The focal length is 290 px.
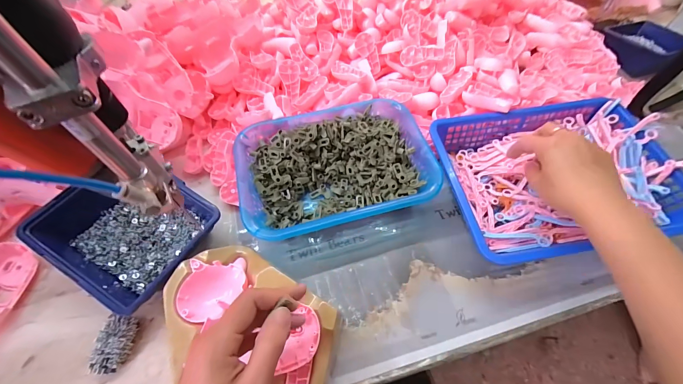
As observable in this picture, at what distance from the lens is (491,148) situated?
17.22 inches

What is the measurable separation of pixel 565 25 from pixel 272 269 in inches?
26.58

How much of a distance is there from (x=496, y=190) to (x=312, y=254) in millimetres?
275

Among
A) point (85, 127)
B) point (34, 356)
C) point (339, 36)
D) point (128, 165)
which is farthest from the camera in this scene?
point (339, 36)

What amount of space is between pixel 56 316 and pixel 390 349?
390 mm

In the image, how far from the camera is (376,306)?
0.348m

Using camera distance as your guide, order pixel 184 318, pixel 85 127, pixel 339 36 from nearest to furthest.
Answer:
1. pixel 85 127
2. pixel 184 318
3. pixel 339 36

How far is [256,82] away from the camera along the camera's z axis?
0.471m

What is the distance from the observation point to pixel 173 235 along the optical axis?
1.247ft

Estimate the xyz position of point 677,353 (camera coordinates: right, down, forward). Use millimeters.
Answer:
(253, 122, 219)

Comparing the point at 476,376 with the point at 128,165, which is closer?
the point at 128,165

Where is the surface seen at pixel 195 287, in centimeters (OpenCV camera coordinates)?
(-16.0, 10.5, 31.9)

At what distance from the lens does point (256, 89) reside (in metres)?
0.465

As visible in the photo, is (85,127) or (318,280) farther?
(318,280)

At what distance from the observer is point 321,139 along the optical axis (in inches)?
16.27

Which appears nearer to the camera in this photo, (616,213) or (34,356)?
(616,213)

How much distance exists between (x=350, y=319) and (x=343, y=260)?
71mm

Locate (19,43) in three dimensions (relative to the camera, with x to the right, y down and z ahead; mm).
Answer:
(-117, -54, 105)

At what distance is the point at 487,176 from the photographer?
0.423 m

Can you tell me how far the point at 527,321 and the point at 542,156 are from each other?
0.189m

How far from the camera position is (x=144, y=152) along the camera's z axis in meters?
0.185

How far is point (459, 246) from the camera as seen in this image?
1.258 ft

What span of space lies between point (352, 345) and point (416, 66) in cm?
41.8
